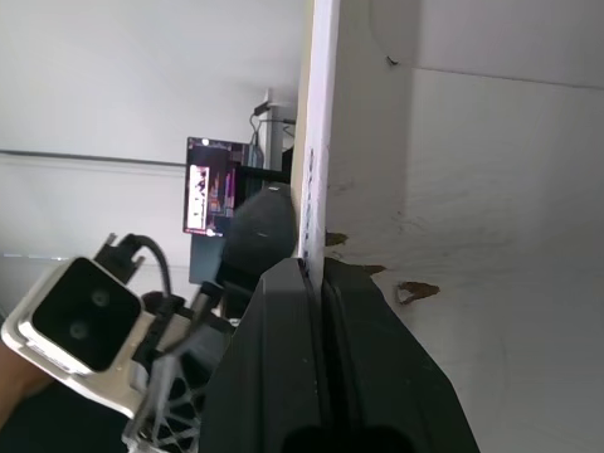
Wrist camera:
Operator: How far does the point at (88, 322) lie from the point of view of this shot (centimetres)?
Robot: 20.7 cm
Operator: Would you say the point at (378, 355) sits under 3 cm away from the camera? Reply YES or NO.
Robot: NO
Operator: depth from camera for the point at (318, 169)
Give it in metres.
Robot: 0.088 m
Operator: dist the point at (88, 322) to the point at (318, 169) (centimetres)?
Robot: 16.1 cm
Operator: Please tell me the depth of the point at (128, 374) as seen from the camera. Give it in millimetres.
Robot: 212 mm
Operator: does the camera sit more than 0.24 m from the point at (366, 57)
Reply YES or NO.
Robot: NO
